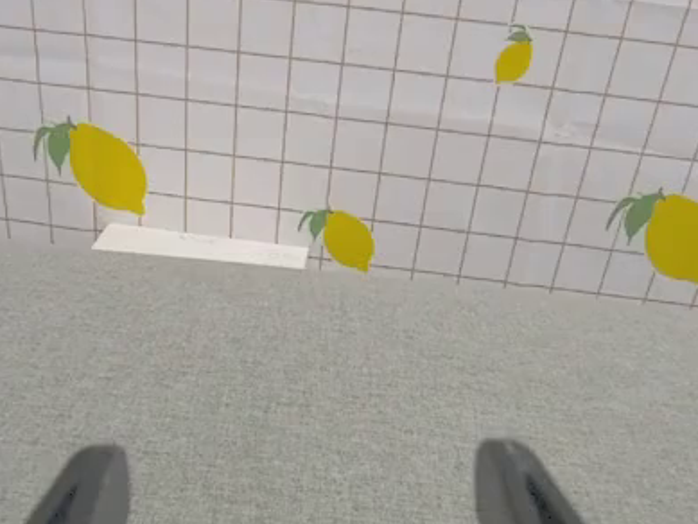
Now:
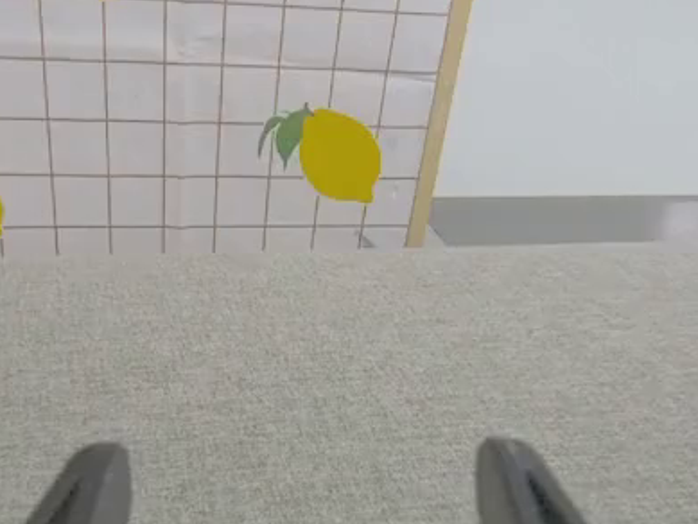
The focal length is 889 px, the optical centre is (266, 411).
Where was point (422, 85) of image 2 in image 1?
out of view
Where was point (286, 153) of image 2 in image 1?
[632, 230]
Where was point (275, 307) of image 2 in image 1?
out of view
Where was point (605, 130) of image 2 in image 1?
out of view
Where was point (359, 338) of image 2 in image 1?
out of view
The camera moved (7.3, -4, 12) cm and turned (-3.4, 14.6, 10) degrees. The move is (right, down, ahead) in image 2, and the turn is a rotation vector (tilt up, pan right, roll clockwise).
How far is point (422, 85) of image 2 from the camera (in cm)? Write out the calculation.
Same point in image 1: out of view, so can't triangulate
Depth ~ 75.5 cm
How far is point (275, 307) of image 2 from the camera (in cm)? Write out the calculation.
Same point in image 1: out of view, so can't triangulate
Depth ~ 27.9 cm
